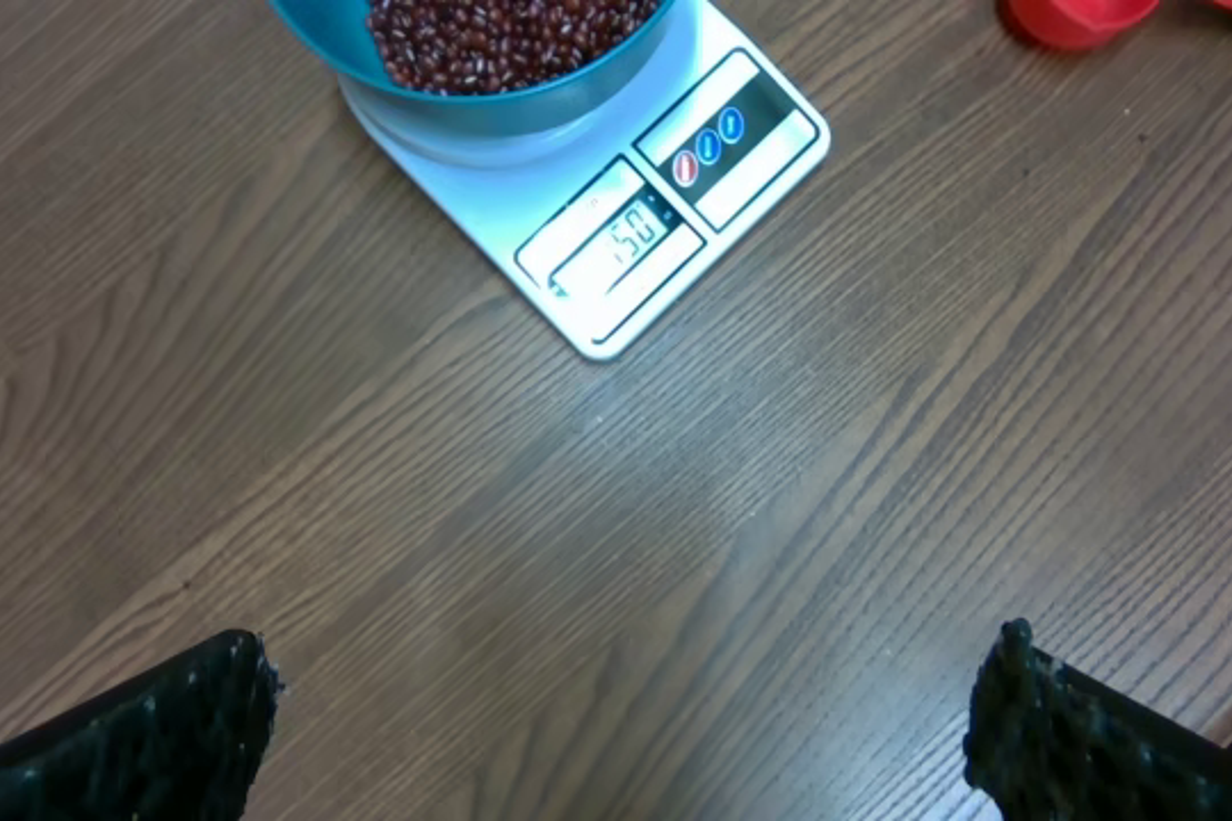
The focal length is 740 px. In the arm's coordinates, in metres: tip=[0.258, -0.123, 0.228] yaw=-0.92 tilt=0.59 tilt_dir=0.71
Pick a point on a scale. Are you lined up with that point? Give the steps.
Scale: pixel (633, 192)
Going straight down, the gripper lands at: (647, 560)
Error right in the picture ≈ -0.008 m
Error up in the picture ≈ 0.162 m
Picture right, in the arm's axes = (cos(yaw), sin(yaw)) = (cos(-0.92), sin(-0.92)) = (0.606, -0.796)
Picture up, in the arm's axes = (-sin(yaw), cos(yaw)) = (0.796, 0.606)
Move = error right × picture right + error up × picture up = -0.008 × (0.606, -0.796) + 0.162 × (0.796, 0.606) = (0.124, 0.105) m
Goal = tip + move = (0.258, -0.123) + (0.124, 0.105) = (0.382, -0.018) m
Distance to move = √(0.124² + 0.105²) = 0.162 m
Lined up (within 0.02 m)? 0.162 ≥ 0.02, so no
